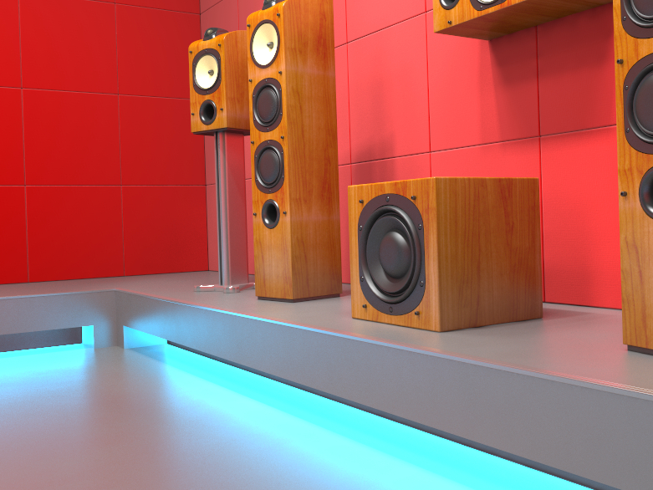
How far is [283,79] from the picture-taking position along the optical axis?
95.9 inches

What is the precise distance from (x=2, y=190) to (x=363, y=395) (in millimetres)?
2749

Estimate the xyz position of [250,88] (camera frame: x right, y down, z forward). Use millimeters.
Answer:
(-265, -546, 2570)

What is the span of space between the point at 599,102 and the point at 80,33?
2896 mm

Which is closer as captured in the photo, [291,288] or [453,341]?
[453,341]

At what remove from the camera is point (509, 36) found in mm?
2302

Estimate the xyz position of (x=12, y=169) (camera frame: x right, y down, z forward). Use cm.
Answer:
(-160, -39, 376)

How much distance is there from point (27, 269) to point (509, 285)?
110 inches

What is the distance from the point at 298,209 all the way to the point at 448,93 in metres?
0.66

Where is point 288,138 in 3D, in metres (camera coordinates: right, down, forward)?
(-0.12, -0.35, 2.44)

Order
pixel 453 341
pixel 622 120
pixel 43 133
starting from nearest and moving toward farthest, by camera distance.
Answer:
pixel 622 120, pixel 453 341, pixel 43 133

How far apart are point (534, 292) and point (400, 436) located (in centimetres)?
50

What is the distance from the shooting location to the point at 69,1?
3.90 metres

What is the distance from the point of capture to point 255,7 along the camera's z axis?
3715 millimetres

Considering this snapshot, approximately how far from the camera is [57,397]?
229 centimetres

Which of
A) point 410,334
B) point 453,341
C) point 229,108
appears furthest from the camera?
point 229,108

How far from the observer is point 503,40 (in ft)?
7.62

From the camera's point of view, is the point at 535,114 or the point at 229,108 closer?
the point at 535,114

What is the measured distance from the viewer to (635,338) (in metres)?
1.40

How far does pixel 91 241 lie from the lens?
3.98 metres

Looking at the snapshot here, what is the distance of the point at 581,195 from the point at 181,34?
112 inches

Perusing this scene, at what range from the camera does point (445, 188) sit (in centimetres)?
172
